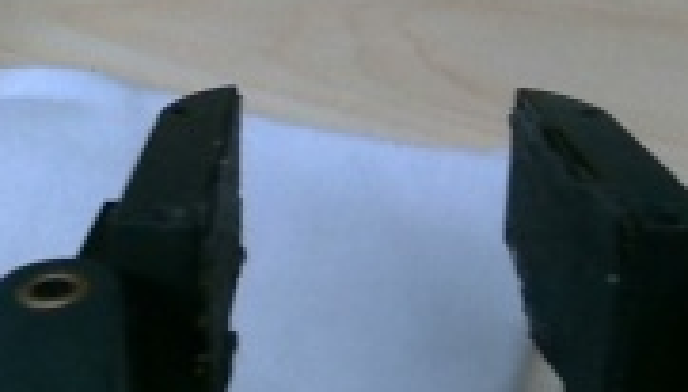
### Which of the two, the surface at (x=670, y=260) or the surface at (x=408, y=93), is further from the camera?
surface at (x=408, y=93)

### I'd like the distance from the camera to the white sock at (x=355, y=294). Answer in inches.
6.5

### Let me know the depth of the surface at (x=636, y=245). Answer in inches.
2.8

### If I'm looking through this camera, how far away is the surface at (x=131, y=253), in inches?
2.9

